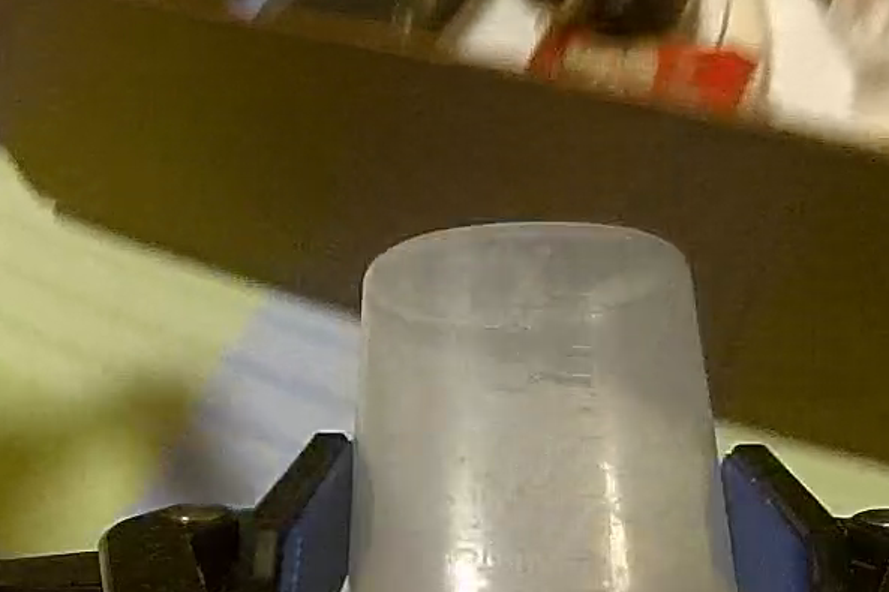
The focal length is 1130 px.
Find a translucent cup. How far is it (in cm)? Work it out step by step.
Position in the image: (538, 517)
Edges: (354, 488), (718, 488)
Span in the image = 718 - 354 = 364 px
Physical span ≈ 4.1 cm
Depth = focal length * physical span / span in the image = 1130 * 4.1 / 364 = 12.7 cm
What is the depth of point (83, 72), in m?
0.281
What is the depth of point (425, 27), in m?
0.378
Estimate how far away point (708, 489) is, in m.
0.123
